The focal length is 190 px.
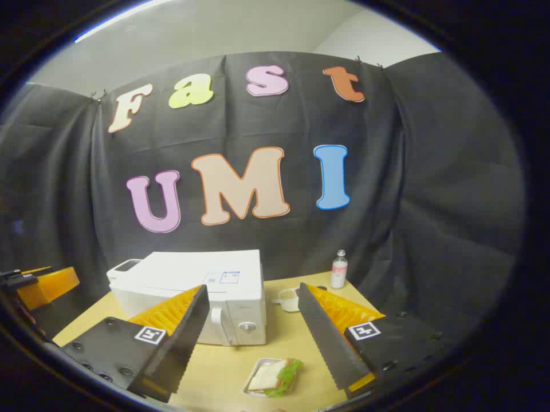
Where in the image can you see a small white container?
(289,298)

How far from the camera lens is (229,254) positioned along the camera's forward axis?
1.846 ft

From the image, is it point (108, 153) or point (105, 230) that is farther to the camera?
point (105, 230)

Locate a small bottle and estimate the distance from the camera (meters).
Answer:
(339,269), 0.647 meters

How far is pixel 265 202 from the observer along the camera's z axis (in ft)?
2.314

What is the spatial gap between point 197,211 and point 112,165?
53.9cm

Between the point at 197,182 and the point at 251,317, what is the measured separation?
1.866 feet

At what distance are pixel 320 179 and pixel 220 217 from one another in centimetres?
43.2

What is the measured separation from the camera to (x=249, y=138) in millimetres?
657

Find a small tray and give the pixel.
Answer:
(254, 392)

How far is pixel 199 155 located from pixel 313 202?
19.51 inches

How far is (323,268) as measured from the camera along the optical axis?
80.2 centimetres

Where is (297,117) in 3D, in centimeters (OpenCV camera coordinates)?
(9.9, -40.3, 66.2)

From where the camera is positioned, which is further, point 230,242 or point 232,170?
point 230,242

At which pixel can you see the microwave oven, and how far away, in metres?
[236,309], 0.340 metres

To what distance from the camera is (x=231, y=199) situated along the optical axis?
68.7cm

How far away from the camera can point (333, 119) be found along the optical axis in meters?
0.677

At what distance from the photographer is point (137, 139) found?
60.8 cm

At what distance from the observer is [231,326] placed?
34.8 cm

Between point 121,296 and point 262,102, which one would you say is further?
point 262,102

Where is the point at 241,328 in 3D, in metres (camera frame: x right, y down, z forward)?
(-0.070, 0.336, 0.348)
